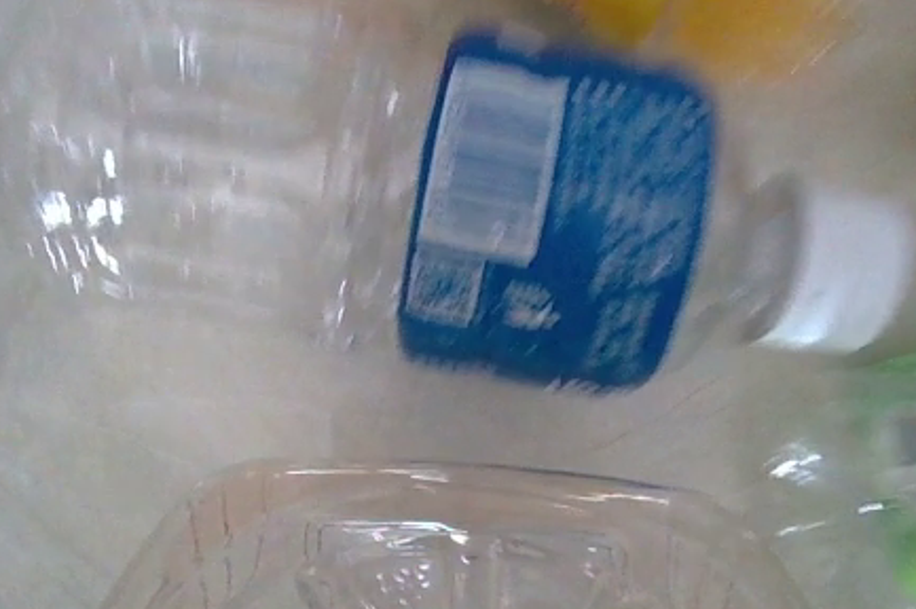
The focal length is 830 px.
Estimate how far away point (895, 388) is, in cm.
16.1
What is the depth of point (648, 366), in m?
0.147
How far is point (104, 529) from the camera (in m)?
0.204
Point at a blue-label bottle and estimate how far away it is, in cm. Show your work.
Location: (559, 212)
Edge pixels: (419, 359), (481, 33)
Apparent size = √((481 - 419)² + (359 - 33)²) = 332 px
Physical size ≈ 5.7 cm
Distance = focal length × physical size / apparent size = 830 × 5.7 / 332 = 14.2 cm
